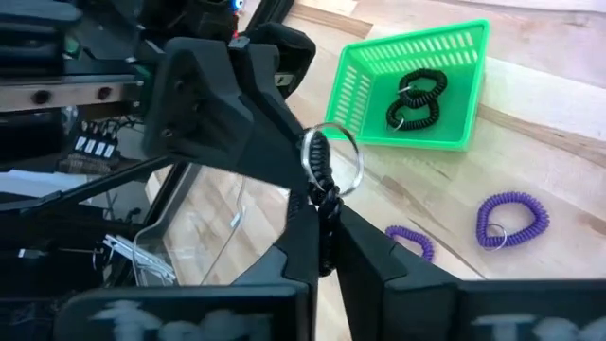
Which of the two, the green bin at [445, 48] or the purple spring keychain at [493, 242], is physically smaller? the purple spring keychain
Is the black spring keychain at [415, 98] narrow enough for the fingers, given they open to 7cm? yes
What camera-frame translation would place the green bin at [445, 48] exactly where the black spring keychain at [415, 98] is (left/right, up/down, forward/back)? 1.9cm to the left, 4.1cm down, 2.9cm forward
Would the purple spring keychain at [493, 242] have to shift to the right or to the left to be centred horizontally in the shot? left
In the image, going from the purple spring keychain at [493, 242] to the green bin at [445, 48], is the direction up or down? up
